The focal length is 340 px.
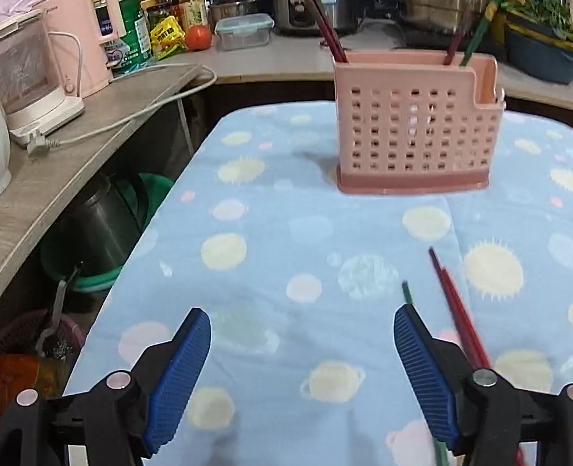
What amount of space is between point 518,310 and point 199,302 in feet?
0.909

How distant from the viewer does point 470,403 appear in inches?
2.56

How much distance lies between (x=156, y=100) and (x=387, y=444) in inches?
21.30

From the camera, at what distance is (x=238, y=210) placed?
1.227 ft

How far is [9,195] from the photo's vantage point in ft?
1.110

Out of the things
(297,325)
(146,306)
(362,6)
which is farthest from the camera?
(362,6)

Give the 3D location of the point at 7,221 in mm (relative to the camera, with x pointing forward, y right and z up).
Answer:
(294, -320, 9)

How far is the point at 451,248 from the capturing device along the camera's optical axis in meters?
0.298

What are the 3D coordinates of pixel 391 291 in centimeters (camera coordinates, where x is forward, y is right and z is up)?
(27.5, 8.8, -5.0)

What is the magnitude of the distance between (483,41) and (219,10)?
0.796 m

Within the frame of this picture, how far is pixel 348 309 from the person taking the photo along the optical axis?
26.9 centimetres

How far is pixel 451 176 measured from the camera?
0.350 metres

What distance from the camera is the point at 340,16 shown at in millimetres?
779

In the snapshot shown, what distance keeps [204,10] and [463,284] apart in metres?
1.064

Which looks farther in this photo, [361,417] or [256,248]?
[256,248]

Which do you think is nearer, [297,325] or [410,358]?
[410,358]

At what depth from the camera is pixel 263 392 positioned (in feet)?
0.737

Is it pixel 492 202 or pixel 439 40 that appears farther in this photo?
pixel 439 40

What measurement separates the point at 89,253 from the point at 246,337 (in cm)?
45.2

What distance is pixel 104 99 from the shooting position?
1.790ft

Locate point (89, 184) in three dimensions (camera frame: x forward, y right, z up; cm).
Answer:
(54.4, -35.9, 8.4)

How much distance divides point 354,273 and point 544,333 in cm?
18.0

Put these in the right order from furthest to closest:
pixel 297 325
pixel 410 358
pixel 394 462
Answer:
pixel 297 325 > pixel 394 462 > pixel 410 358
